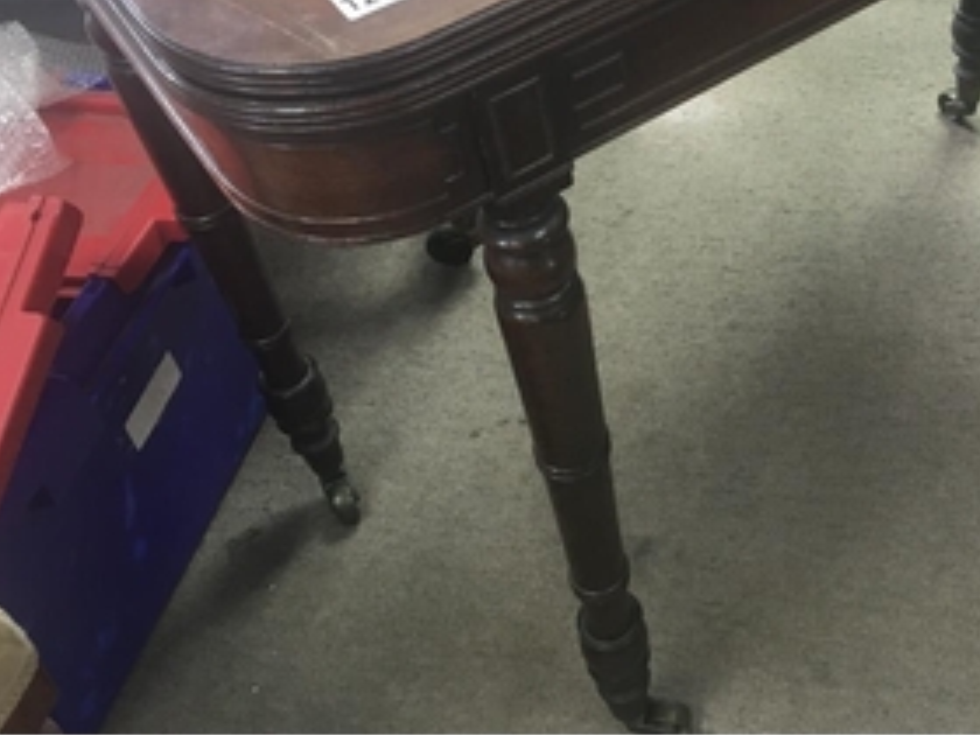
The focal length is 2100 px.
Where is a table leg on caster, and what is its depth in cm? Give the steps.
Location: (239, 285)
Opposite edges: (89, 12), (358, 519)
Apparent size = √((358 - 89)² + (519 - 12)²) = 574 px
Real size ≈ 43.9 cm
Distance from the camera = focal length × real size / apparent size = 2100 × 43.9 / 574 = 160.6 cm
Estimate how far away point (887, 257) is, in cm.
198.8
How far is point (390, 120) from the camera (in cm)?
115.9
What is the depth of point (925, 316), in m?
1.925
